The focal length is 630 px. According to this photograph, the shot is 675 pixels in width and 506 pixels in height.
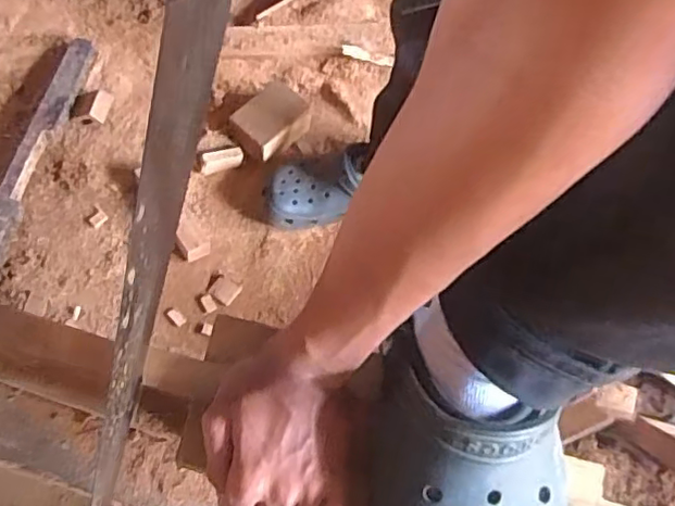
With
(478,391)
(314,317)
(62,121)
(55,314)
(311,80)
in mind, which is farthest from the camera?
(311,80)

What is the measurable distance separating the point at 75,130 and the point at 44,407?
2.078ft

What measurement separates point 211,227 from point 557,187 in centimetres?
84.5

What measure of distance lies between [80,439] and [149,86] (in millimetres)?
770

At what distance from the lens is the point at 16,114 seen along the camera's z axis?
1046 mm

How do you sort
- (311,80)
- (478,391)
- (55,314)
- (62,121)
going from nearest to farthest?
1. (478,391)
2. (55,314)
3. (62,121)
4. (311,80)

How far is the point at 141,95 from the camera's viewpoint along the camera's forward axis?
1104 millimetres

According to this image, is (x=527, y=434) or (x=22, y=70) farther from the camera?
(x=22, y=70)

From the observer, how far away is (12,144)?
3.367 ft

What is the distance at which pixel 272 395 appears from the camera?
399mm

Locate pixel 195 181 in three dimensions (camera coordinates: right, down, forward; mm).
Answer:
(-237, -118, 1027)

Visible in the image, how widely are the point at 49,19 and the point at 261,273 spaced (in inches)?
25.07

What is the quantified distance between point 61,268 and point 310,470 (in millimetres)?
687

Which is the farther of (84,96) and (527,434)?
(84,96)

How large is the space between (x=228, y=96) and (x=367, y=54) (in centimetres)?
24.5

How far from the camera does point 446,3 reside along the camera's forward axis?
21.5 centimetres

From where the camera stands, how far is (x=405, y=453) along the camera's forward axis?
40.1 centimetres

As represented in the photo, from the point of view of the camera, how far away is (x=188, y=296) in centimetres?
95.1

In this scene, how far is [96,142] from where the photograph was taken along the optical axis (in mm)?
1041

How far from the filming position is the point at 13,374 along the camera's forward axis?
18.41 inches

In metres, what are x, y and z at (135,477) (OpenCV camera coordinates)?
(-0.179, 0.200, 0.530)

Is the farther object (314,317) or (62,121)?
(62,121)

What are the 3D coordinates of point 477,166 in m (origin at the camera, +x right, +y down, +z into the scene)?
(0.040, -0.025, 0.206)
